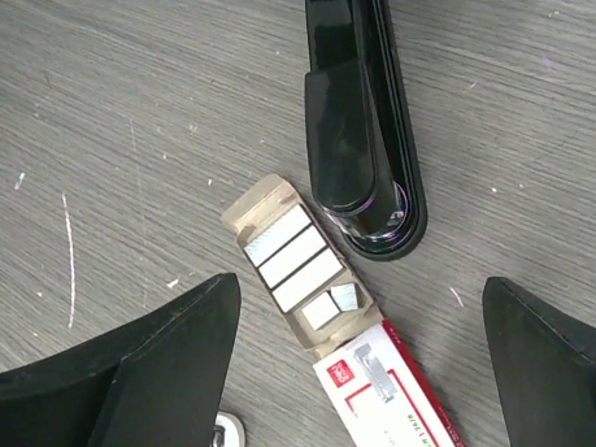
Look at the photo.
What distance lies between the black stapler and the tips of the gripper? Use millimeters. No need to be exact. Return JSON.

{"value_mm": 46}

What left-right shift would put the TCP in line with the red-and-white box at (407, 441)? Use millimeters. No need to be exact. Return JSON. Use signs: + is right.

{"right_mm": 19}

